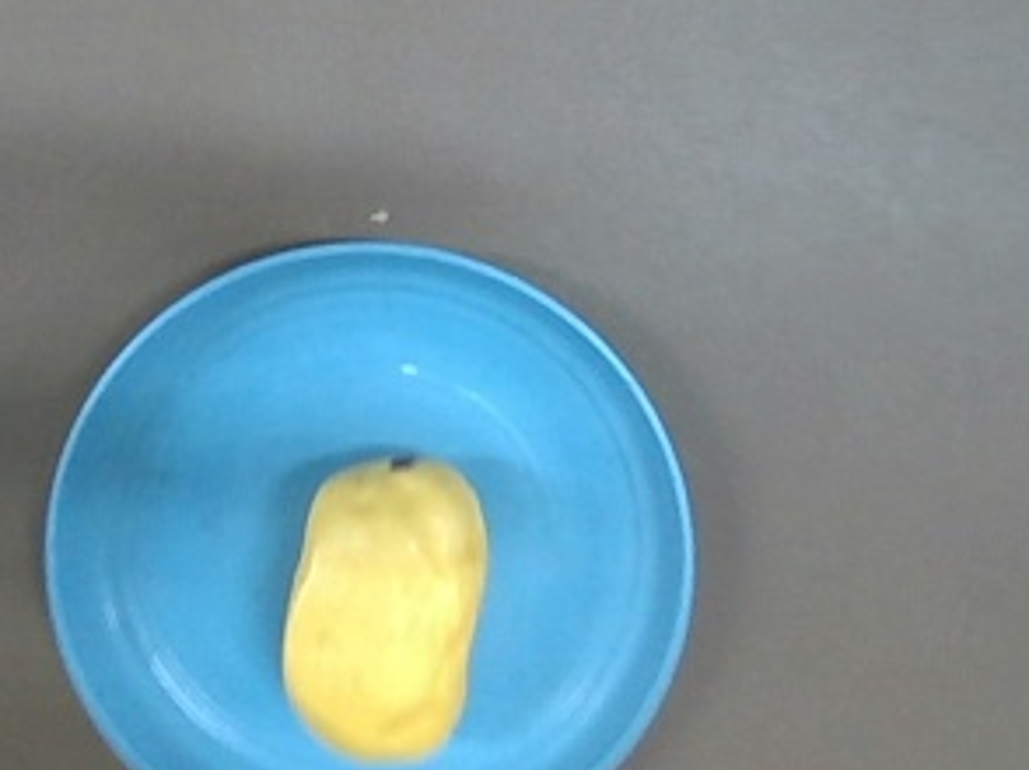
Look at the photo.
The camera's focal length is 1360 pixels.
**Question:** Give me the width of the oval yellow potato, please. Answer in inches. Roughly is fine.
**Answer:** about 2 inches

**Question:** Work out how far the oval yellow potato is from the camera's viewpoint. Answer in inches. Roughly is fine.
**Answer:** about 15 inches

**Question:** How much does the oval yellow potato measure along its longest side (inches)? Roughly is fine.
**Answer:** about 3 inches

